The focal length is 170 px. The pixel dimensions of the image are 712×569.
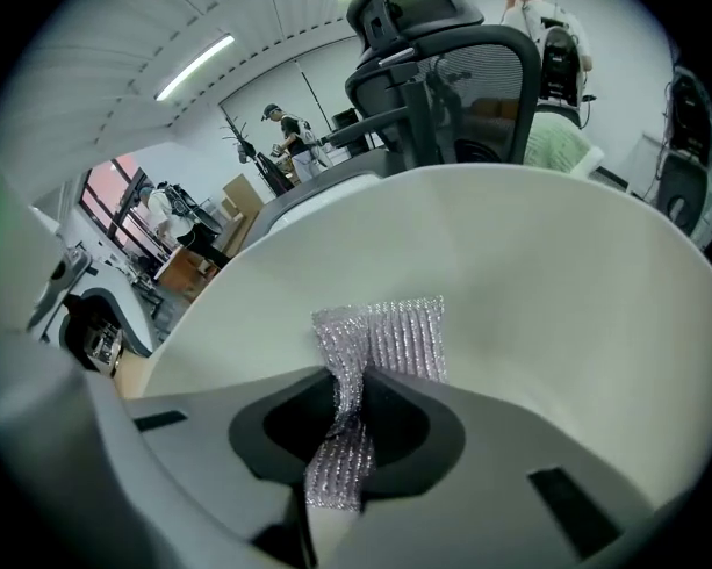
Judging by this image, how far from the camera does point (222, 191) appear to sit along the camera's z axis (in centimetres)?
301.0

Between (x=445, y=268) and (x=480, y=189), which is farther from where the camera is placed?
(x=445, y=268)

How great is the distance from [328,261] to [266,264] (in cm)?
3.7

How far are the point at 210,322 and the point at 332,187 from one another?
0.461 metres

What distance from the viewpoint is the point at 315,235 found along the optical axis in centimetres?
9.4

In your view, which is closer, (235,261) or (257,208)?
(235,261)

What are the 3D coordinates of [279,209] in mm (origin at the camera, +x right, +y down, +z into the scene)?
(-234, -229, 485)

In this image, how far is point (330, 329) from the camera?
107 millimetres

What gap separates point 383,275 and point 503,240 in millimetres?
67

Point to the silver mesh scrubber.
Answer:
(386,335)

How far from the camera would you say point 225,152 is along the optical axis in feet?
8.316

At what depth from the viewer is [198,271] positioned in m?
2.184

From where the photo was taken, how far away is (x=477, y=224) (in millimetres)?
75

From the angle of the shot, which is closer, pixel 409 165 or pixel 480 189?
pixel 480 189

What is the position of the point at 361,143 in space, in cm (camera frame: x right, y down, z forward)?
(11.8, -281.3, 292.0)

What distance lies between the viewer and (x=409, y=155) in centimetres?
22.3

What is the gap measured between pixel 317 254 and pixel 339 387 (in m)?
0.080

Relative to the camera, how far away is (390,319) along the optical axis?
113 millimetres
